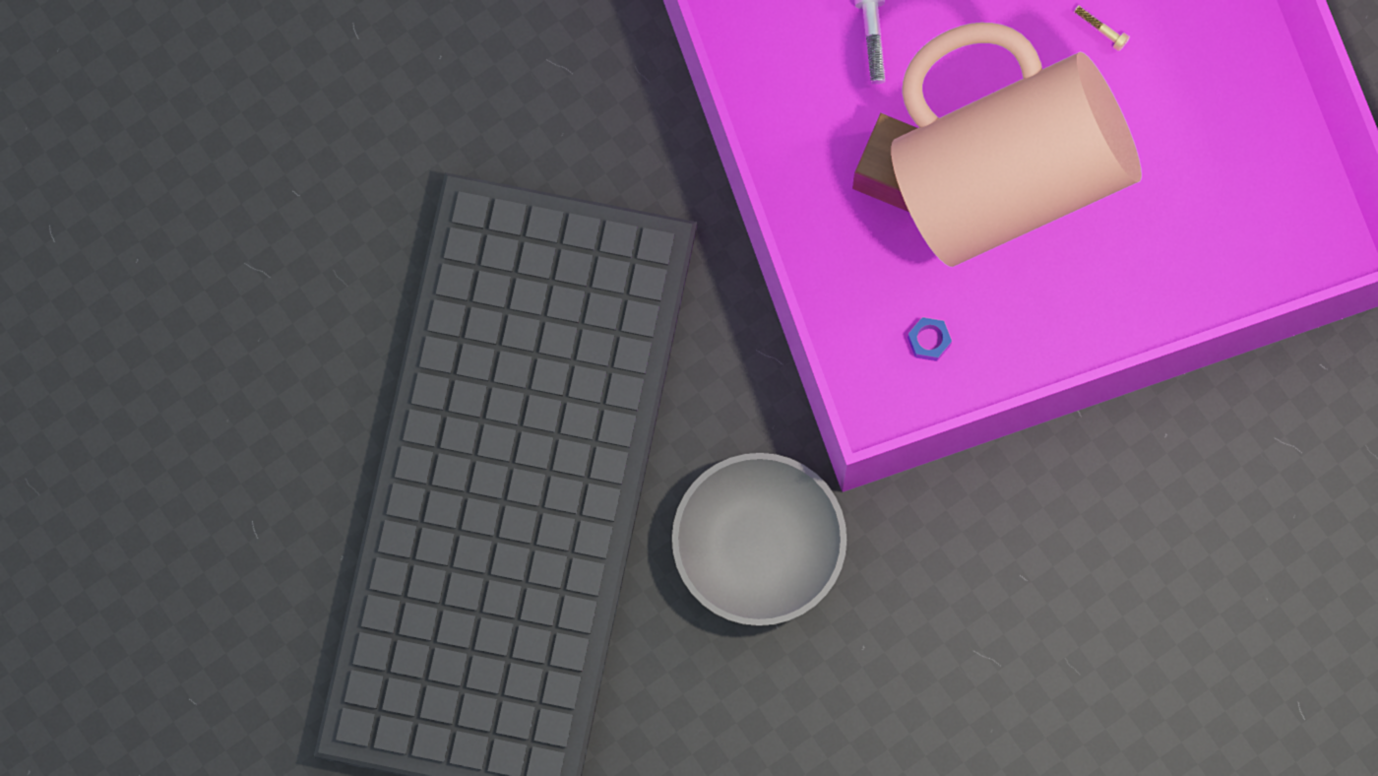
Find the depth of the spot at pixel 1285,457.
approximately 1.86 m
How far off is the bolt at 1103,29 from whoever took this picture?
approximately 1.89 m
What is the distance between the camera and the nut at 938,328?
approximately 1.86 m
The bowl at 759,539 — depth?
approximately 1.85 m
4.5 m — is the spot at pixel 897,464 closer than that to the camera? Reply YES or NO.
YES
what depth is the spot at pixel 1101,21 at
approximately 1.90 m
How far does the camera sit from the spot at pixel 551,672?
approximately 1.82 m
